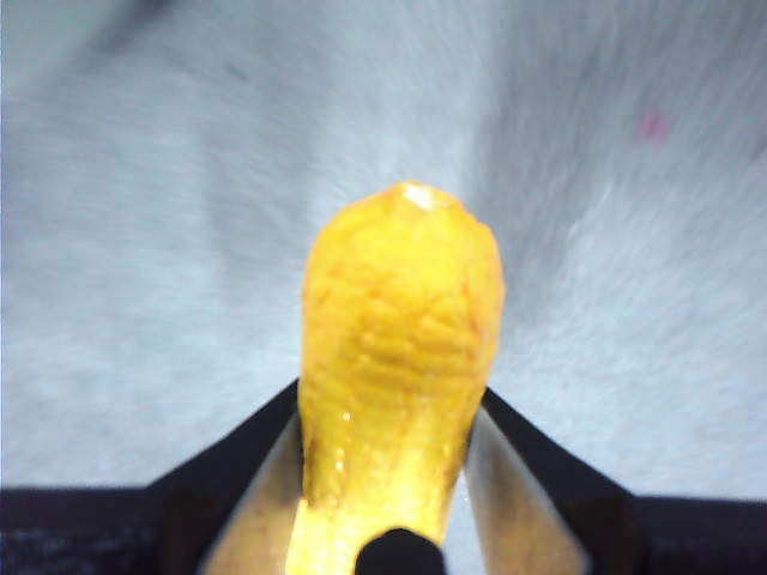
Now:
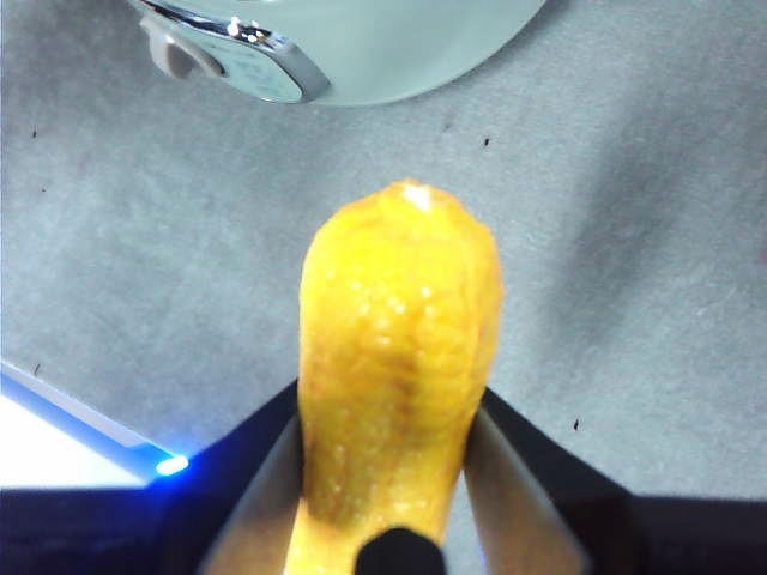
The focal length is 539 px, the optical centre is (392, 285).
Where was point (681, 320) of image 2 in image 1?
[551, 249]
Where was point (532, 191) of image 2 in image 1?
[322, 132]
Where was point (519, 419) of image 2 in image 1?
on the gripper
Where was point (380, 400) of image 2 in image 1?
moved
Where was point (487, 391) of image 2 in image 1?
on the gripper
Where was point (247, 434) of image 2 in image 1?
on the gripper
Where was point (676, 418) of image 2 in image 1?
[574, 366]
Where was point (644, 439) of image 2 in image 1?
[543, 397]
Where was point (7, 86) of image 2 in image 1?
out of view
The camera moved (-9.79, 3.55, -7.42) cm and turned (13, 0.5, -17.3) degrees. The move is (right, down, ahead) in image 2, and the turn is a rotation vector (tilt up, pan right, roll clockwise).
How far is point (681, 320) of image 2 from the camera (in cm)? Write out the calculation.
Match in image 1: (551, 249)
Lens distortion: small
Corrected for the turn = (551, 249) rotated by (-13, -0.5, 17.3) degrees = (534, 420)
Shift in x = 534 - 681 = -147 px
Pixels from centre = 534 - 392 = 142 px
Depth = (focal length × move right - pixels from centre × move ahead) / shift = (539 × (-9.79) - 142 × (-7.42)) / (-147) = (-5276.81 - (-1053.64)) / (-147) = -4223.17 / (-147) = 28.7 cm
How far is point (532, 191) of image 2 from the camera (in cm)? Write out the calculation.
Match in image 1: (322, 132)
Lens distortion: small
Corrected for the turn = (322, 132) rotated by (-13, -0.5, 17.3) degrees = (349, 243)
Shift in x = 349 - 532 = -183 px
Pixels from centre = 349 - 392 = -43 px
Depth = (focal length × move right - pixels from centre × move ahead) / shift = (539 × (-9.79) - (-43) × (-7.42)) / (-183) = (-5276.81 - 319.06) / (-183) = -5595.87 / (-183) = 30.6 cm
